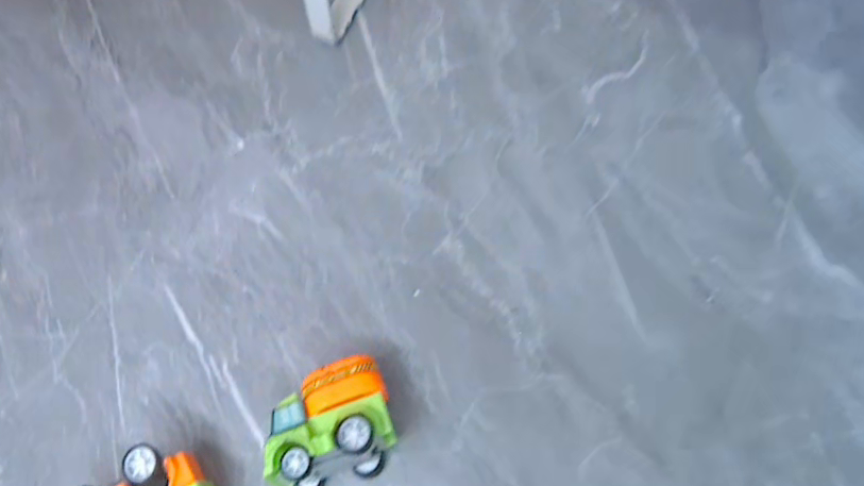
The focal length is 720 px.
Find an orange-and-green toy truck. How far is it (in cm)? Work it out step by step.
Location: (328, 420)
Edge pixels: (267, 443), (388, 410)
Size in the image = sqrt((388 - 267)^2 + (443 - 410)^2) = 125 px
Real size: about 4.3 cm
Distance = focal length * real size / size in the image = 720 * 4.3 / 125 = 24.8 cm
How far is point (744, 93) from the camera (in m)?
0.306
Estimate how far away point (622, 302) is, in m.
0.283
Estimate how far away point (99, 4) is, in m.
0.337
